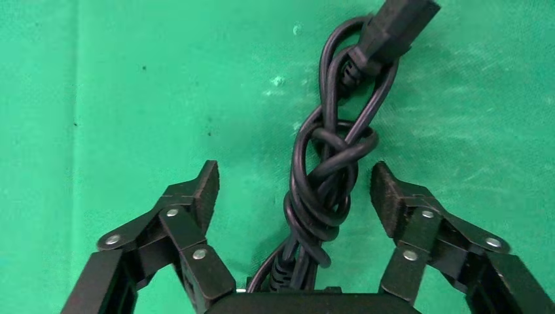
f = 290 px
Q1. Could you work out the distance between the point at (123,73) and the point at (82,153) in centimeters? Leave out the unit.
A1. 6.9

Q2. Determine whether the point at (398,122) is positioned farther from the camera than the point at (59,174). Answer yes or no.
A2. No

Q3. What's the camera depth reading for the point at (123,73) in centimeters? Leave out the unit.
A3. 18.8

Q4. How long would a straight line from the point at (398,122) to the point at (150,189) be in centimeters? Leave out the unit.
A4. 16.8

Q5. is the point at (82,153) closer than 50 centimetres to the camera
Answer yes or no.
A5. Yes

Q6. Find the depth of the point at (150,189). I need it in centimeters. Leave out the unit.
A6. 20.0

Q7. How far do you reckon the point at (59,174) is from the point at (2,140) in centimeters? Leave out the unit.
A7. 5.3

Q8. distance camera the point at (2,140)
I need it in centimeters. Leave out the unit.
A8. 21.7

